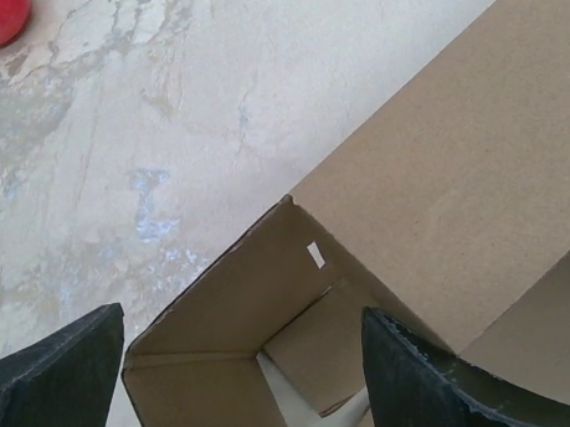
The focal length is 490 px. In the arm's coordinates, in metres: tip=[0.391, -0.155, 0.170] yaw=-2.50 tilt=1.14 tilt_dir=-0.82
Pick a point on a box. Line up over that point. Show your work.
Box: at (484, 212)
Spot straight below the gripper: (309, 350)
Error right in the image ≈ 0.068 m
Error up in the image ≈ 0.021 m
Image right, in the arm's axes = (cos(yaw), sin(yaw)) = (cos(-2.50), sin(-2.50)) = (-0.801, -0.598)
Image up, in the arm's axes = (-sin(yaw), cos(yaw)) = (0.598, -0.801)
Move = error right * image right + error up * image up = 0.068 * (-0.801, -0.598) + 0.021 * (0.598, -0.801) = (-0.042, -0.057) m
Target = tip + move = (0.391, -0.155) + (-0.042, -0.057) = (0.349, -0.212) m
Distance to move = sqrt((-0.042)^2 + (-0.057)^2) = 0.071 m
Lined up before moving (within 0.02 m)? 0.071 >= 0.02, so no
